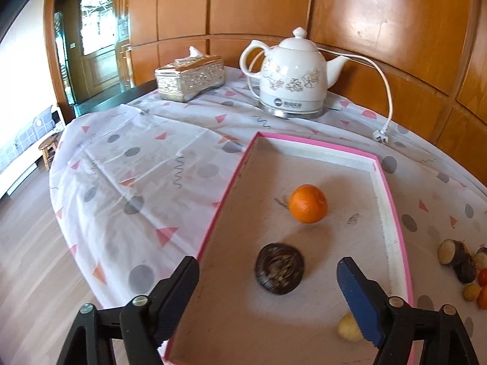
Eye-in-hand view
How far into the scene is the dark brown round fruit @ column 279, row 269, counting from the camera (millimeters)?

159 millimeters

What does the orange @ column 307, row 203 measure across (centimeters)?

4.0 centimeters

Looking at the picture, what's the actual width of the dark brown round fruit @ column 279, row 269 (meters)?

0.040 meters

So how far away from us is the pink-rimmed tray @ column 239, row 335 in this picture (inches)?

5.5 inches

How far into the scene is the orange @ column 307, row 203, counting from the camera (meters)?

0.199 meters

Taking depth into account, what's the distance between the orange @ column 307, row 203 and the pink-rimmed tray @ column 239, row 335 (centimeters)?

13.5 centimeters

